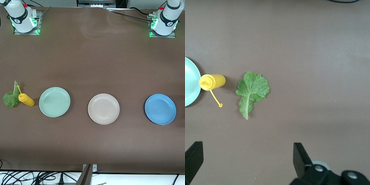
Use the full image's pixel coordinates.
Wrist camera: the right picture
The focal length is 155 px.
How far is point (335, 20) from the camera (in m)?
0.553
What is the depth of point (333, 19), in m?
0.552
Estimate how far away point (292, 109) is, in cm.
59.5
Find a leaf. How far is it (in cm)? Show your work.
Pixel: (252, 89)
Edges: (239, 105), (262, 76)
Span in pixels = √((262 - 239)² + (105 - 76)²) = 37 px
Real span ≈ 14.2 cm
Distance = focal length × real span / span in pixels = 155 × 14.2 / 37 = 59.5 cm
